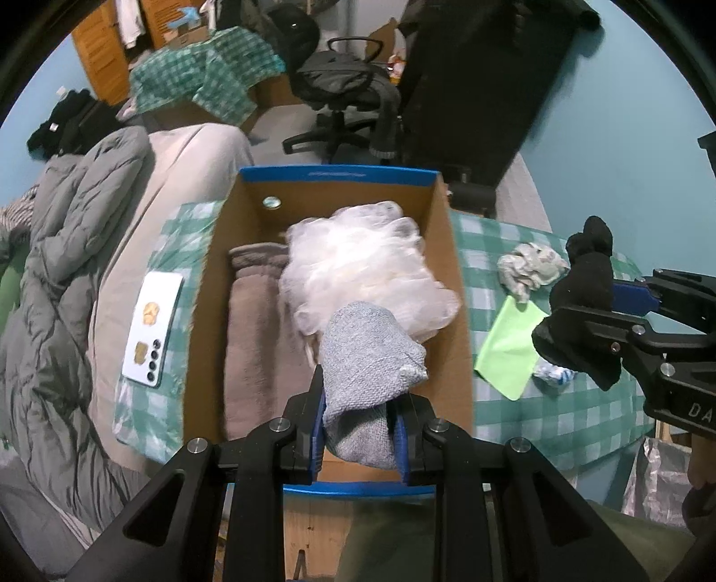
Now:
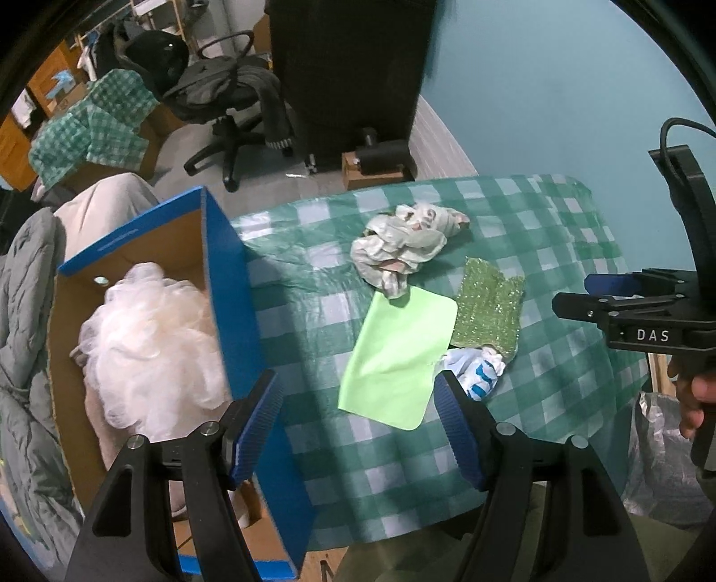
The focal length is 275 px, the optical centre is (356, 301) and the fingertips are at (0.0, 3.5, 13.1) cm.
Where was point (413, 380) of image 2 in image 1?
[521, 364]
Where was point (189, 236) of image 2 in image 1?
[407, 203]
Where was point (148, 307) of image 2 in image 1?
[399, 236]
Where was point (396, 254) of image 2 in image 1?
[530, 274]
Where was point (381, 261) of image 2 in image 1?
[521, 275]
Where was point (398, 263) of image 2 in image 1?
[528, 280]
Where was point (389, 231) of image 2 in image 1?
[531, 256]
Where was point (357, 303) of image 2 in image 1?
[495, 300]
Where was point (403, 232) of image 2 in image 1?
[537, 260]
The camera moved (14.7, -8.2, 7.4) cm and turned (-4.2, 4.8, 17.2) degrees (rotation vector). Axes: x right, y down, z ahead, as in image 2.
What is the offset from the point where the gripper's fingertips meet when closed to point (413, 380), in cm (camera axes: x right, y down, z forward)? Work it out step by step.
Same point in image 1: (521, 364)
Lens distortion: too large to triangulate
Depth ≈ 25.6 cm
Right of the camera ≈ 5.6 cm
Down from the camera ≈ 7.7 cm
From the fingertips = (right, down, depth) − fingertips = (5.6, 7.7, 25.6) − (0.0, 3.5, 13.1) = (5.6, 4.2, 12.5) cm
Between the fingers? no
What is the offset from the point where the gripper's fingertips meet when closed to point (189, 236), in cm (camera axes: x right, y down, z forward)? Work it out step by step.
Same point in image 1: (407, 203)
Lens distortion: too large to triangulate
Depth ≈ 23.1 cm
Right of the camera ≈ -16.5 cm
Down from the camera ≈ -6.5 cm
From the fingertips = (right, down, depth) − fingertips = (-16.5, -6.5, 23.1) − (0.0, 3.5, 13.1) = (-16.5, -10.0, 10.0) cm
Between the fingers? no
